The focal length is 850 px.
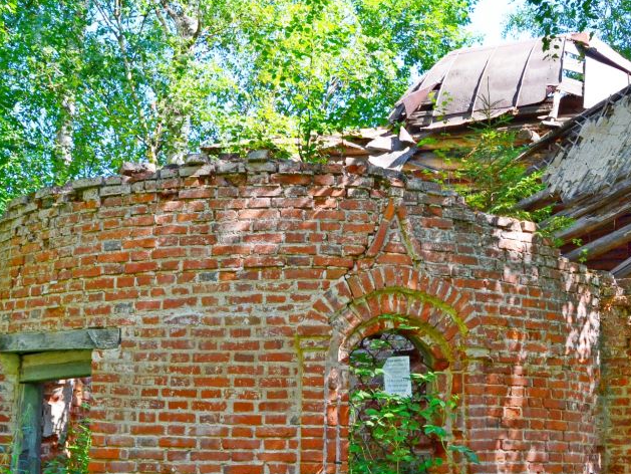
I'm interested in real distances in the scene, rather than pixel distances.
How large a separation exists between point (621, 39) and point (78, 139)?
16346 millimetres

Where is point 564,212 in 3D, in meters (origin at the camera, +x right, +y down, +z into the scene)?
(3.43, -0.34, 11.57)

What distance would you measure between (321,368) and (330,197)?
1.28 m

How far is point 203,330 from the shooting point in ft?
20.6

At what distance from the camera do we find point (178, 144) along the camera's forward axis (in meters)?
18.1

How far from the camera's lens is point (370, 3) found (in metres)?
22.3

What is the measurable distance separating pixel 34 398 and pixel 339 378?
2.86 meters

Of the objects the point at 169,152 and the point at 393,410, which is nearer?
the point at 393,410

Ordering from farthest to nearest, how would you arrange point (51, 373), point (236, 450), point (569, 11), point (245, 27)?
point (245, 27) > point (569, 11) > point (51, 373) > point (236, 450)

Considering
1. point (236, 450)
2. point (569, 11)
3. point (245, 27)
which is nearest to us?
point (236, 450)

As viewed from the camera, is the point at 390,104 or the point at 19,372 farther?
the point at 390,104

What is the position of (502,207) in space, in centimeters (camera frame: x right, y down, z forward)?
(214, -34, 964)

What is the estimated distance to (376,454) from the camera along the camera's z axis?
7512 mm

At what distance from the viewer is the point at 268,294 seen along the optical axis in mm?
6277

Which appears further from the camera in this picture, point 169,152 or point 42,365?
point 169,152

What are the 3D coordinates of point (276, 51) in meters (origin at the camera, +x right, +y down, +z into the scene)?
(-0.81, -3.90, 18.00)

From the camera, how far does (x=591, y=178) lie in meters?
11.8

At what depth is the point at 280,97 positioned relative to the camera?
1856 centimetres

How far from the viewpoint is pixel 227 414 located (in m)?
6.10

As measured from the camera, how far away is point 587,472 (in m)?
7.31

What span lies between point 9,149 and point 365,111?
8.45 m

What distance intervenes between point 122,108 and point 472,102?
22.5ft

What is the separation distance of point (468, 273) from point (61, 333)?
10.6ft
